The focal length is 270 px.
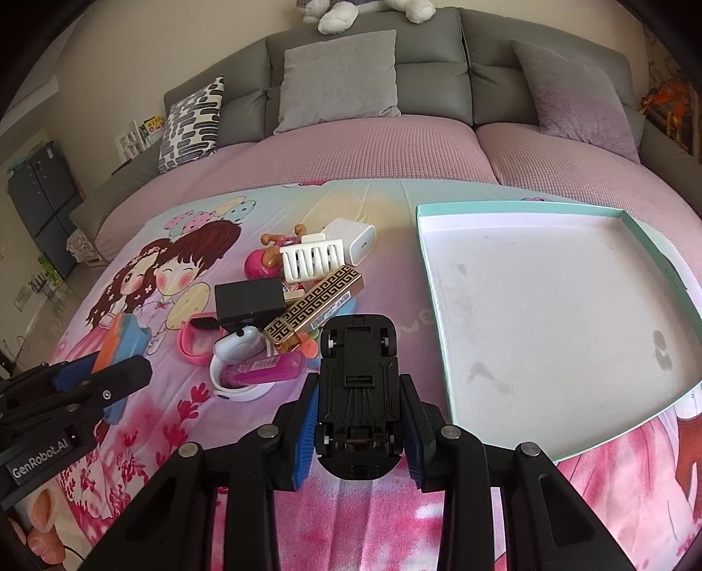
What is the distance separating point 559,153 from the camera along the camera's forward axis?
38.1 cm

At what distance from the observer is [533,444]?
0.211 ft

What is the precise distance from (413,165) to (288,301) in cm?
34.3

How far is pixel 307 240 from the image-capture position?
24.1 centimetres

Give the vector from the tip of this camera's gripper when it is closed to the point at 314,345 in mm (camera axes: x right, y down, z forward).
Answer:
(-29, -12, 55)

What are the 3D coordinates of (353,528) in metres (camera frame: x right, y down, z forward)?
(-0.001, 0.121, 0.115)

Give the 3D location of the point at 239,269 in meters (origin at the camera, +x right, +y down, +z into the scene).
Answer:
(-0.127, -0.045, 0.275)

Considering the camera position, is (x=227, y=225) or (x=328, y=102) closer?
(x=227, y=225)

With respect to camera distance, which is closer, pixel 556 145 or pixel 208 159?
pixel 556 145

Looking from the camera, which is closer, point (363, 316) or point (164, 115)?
point (363, 316)

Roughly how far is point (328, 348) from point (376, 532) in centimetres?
10.8

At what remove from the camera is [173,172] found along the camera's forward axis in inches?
32.62

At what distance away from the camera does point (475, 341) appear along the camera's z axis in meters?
0.174

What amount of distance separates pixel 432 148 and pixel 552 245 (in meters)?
0.333

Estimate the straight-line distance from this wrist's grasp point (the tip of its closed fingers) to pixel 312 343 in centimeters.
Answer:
6.6

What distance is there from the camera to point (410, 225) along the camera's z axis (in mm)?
269

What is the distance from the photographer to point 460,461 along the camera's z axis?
0.205 feet

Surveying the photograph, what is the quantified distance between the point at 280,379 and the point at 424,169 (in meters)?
0.395

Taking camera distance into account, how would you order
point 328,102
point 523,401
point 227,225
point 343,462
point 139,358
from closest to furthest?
point 343,462 < point 139,358 < point 523,401 < point 227,225 < point 328,102

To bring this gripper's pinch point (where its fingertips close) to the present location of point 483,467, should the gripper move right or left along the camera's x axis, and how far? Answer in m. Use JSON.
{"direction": "right", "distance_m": 0.034}

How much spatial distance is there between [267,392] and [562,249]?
300 mm

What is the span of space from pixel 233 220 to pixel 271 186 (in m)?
0.114

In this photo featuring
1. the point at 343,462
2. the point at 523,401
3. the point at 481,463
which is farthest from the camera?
the point at 523,401

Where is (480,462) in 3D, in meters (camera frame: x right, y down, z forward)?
(0.035, 0.042, 0.061)

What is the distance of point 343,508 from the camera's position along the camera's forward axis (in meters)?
0.124

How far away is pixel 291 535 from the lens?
0.374 ft

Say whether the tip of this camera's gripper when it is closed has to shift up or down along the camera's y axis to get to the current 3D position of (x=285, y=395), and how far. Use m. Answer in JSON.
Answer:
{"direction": "down", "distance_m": 0.023}
